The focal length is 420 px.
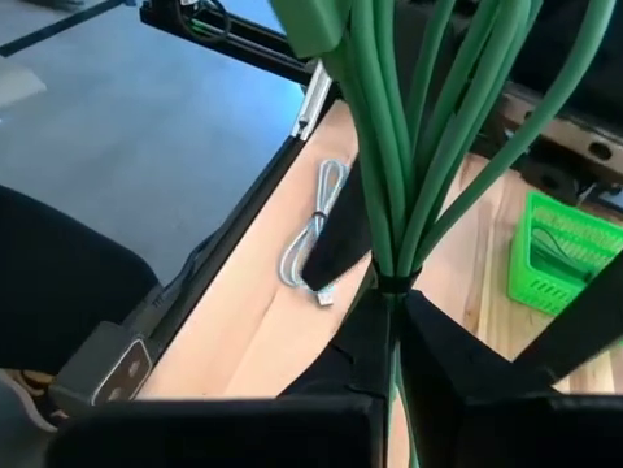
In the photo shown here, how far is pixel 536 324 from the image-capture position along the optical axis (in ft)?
1.240

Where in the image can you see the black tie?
(388,276)

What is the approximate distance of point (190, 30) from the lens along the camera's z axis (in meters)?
0.578

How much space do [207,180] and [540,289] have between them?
132.6 centimetres

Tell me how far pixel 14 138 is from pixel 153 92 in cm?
52.3

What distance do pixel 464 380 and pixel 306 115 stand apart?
18.19 inches

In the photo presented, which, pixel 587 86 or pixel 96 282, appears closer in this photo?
pixel 587 86

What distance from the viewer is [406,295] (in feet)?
0.318

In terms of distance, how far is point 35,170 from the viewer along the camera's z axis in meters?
1.452

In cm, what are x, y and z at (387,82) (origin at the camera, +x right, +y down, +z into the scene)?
(1.5, -2.9, 7.9)

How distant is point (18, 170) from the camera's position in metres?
1.443

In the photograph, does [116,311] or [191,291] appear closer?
[191,291]

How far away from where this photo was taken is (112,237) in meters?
1.328

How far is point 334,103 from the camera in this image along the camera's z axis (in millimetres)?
552

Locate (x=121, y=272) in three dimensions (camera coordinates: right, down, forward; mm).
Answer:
(-265, 54, 624)

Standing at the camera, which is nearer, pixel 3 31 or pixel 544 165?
pixel 544 165

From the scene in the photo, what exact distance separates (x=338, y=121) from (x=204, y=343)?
0.324 metres

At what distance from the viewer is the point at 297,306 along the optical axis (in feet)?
1.152
